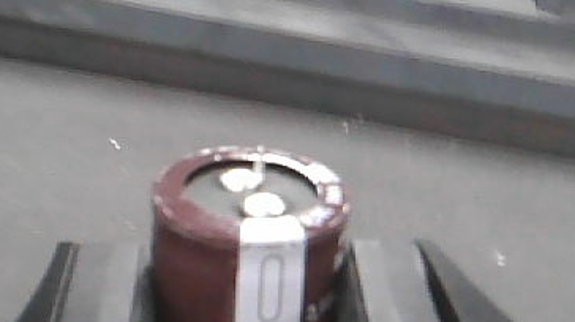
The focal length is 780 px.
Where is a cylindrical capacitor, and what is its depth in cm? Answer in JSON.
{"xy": [250, 221], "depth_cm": 11.8}
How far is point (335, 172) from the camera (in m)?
0.64
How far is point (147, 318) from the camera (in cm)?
11.6
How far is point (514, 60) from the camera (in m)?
0.92
